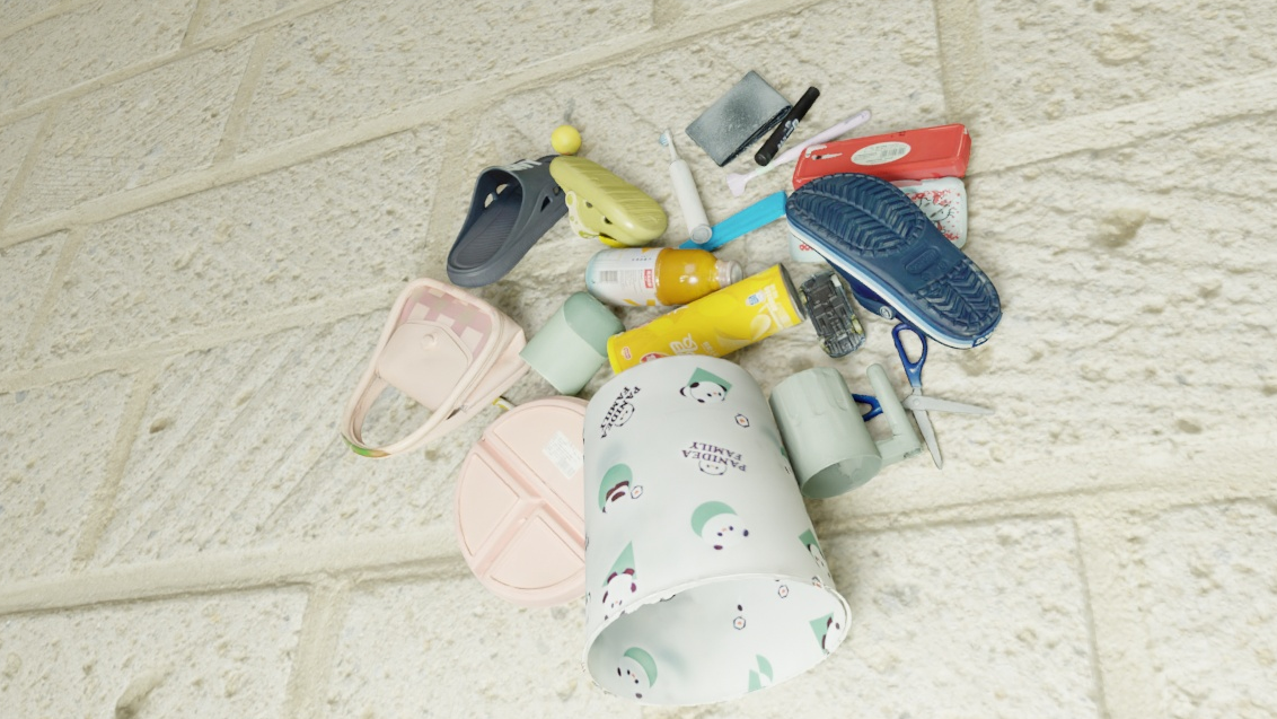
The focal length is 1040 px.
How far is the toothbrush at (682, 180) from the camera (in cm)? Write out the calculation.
Edges: (666, 130), (704, 243)
Real span parallel to the image plane ≈ 14.9 cm
Span in pixels = √((704 − 666)² + (243 − 130)²) = 119 px
Depth = focal length × real span ÷ span in pixels = 1040 × 14.9 ÷ 119 = 130.2 cm
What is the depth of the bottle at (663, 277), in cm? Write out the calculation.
Edges: (585, 276), (743, 276)
Real span parallel to the image plane ≈ 18.3 cm
Span in pixels = 743 − 585 = 158 px
Depth = focal length × real span ÷ span in pixels = 1040 × 18.3 ÷ 158 = 120.5 cm
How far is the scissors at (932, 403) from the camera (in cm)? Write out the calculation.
Edges: (899, 321), (983, 415)
Real span parallel to the image plane ≈ 12.4 cm
Span in pixels = √((983 − 899)² + (415 − 321)²) = 126 px
Depth = focal length × real span ÷ span in pixels = 1040 × 12.4 ÷ 126 = 102.3 cm
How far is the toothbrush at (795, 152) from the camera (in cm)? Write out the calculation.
Edges: (728, 188), (870, 116)
Real span parallel to the image plane ≈ 19.1 cm
Span in pixels = √((870 − 728)² + (188 − 116)²) = 159 px
Depth = focal length × real span ÷ span in pixels = 1040 × 19.1 ÷ 159 = 124.9 cm
